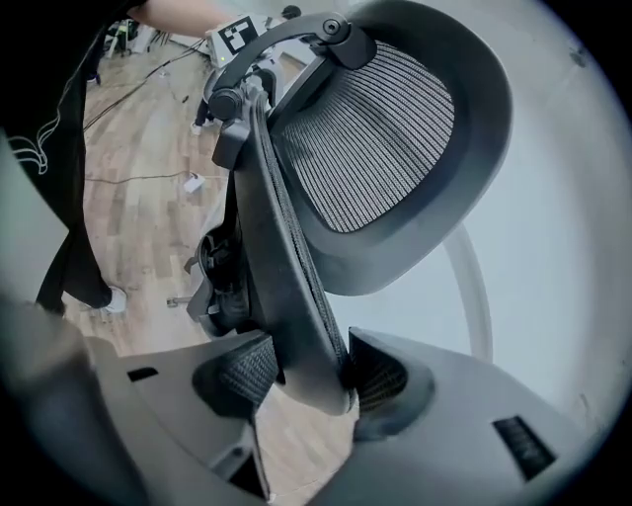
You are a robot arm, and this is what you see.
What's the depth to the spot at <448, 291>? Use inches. 30.9
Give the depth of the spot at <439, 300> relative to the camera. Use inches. 32.1
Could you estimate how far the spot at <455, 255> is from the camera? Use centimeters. 76.4
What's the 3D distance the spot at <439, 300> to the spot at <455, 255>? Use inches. 12.6
